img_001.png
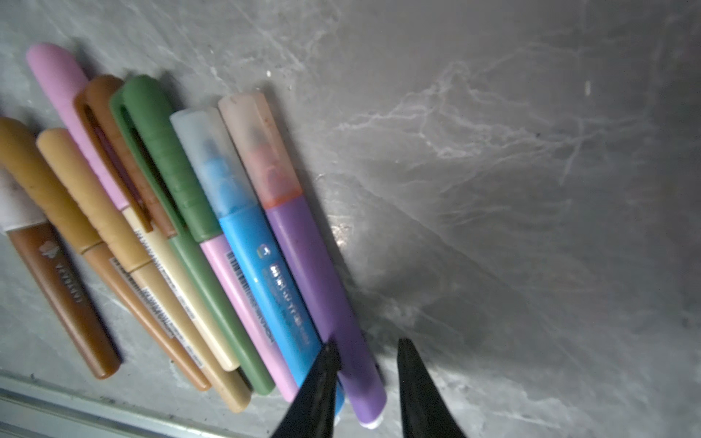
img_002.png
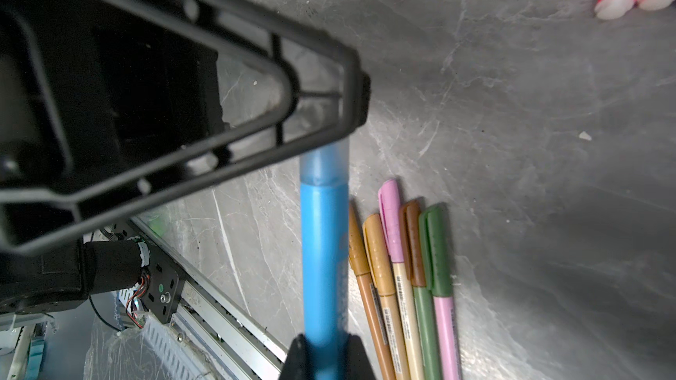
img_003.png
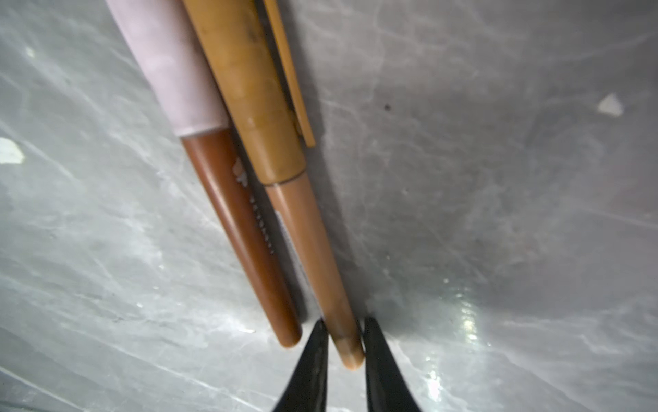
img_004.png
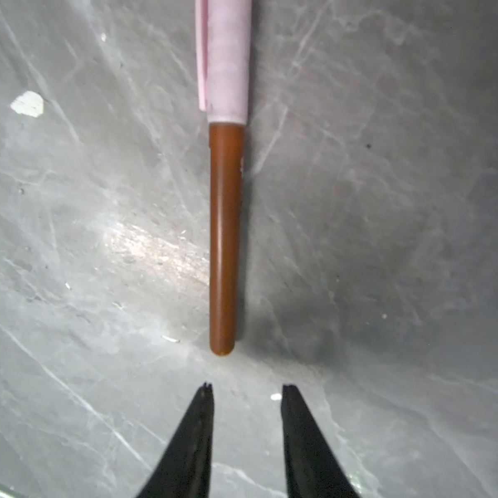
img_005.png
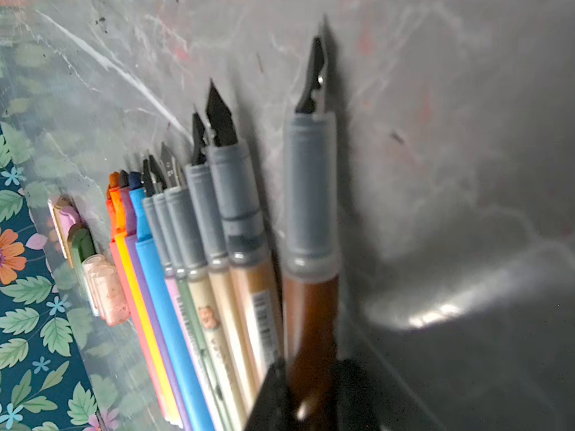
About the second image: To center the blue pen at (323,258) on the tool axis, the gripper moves 1 mm to the right and 39 mm up.
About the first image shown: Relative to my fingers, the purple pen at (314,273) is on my left.
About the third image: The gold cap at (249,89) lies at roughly 51 mm from the camera.
